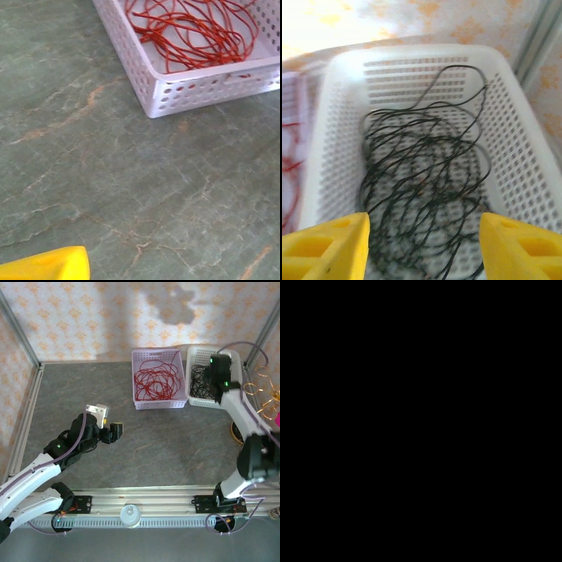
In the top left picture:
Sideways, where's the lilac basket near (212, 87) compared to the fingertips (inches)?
1.0 inches right.
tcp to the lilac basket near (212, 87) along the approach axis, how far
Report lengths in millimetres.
Approx. 277 millimetres.
